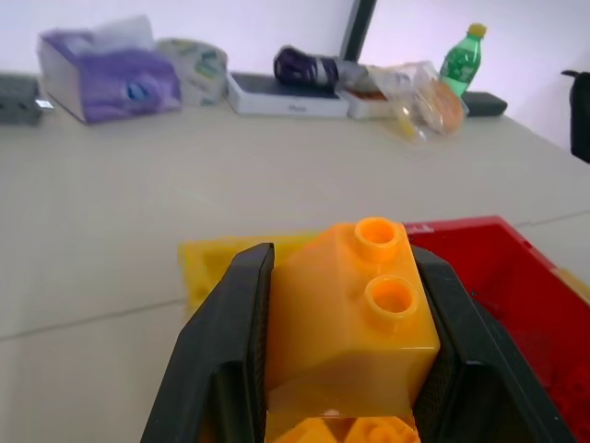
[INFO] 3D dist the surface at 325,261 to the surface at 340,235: 0.007 metres
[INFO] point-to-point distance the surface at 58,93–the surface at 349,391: 0.469 metres
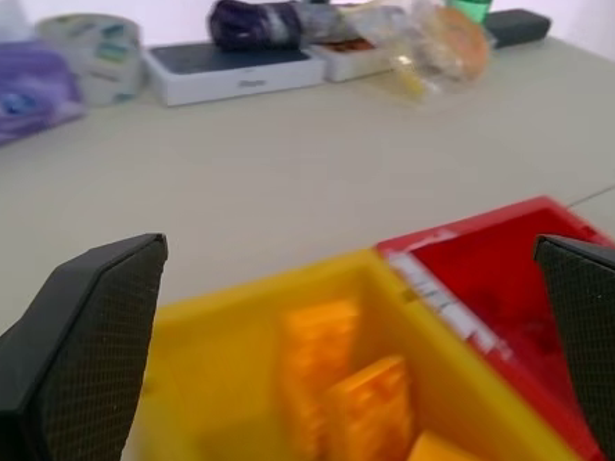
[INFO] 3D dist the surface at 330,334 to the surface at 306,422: 0.038 metres
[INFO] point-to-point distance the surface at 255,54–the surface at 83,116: 0.192 metres
